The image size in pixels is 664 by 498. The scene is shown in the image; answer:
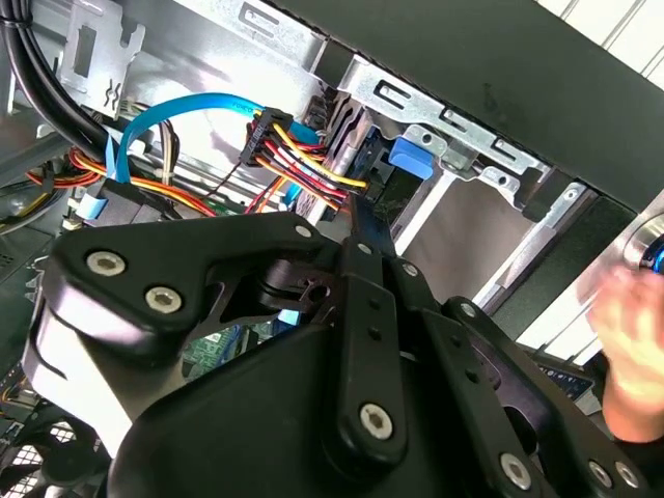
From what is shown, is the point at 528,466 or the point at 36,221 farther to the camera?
the point at 36,221

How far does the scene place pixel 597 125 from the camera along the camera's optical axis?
136 millimetres

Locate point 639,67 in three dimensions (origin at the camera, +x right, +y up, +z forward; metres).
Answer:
(0.220, 0.127, 0.290)

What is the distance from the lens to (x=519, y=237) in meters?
0.20

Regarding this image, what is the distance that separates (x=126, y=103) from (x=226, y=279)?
0.22m

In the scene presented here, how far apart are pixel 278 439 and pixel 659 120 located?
155 mm

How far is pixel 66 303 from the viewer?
0.217 feet

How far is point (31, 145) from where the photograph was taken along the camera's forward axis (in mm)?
232

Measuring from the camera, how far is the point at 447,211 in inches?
11.22

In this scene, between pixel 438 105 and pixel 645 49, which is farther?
pixel 645 49

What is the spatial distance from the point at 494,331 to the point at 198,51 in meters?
0.26

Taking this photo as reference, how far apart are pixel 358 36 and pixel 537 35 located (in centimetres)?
5.4

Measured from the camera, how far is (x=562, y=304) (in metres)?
0.40

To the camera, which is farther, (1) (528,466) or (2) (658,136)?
(2) (658,136)

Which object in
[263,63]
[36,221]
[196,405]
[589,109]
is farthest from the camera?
[36,221]

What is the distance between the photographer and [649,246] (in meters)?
0.35

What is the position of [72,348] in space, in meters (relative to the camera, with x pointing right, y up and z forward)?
(-0.044, -0.017, 0.069)

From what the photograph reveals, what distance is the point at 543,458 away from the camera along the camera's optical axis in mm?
89

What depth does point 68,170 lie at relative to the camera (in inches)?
11.18

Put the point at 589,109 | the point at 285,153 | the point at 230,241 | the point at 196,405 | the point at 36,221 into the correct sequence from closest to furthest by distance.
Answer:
the point at 196,405 < the point at 230,241 < the point at 589,109 < the point at 285,153 < the point at 36,221

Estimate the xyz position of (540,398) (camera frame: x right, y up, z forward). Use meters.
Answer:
(0.049, -0.036, 0.095)

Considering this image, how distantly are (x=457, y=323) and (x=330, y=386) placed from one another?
45mm

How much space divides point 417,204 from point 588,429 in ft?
0.34
